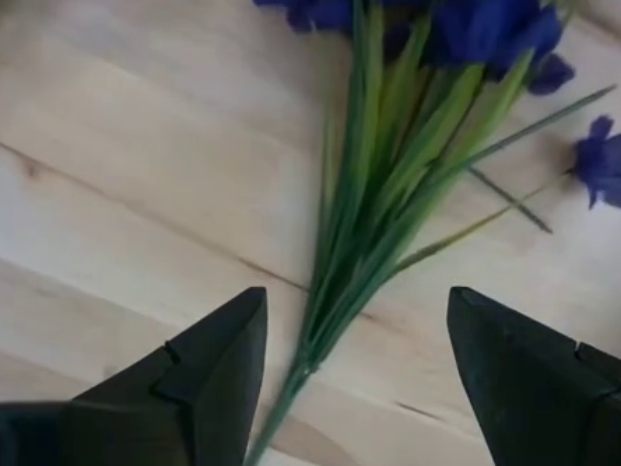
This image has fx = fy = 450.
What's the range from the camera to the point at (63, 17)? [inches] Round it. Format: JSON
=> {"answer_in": 6}
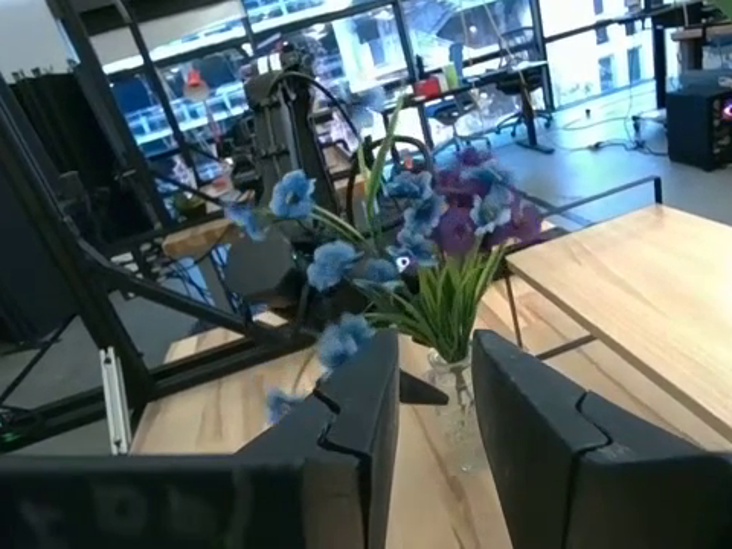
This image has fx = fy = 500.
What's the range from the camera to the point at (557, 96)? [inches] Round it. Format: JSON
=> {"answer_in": 186}
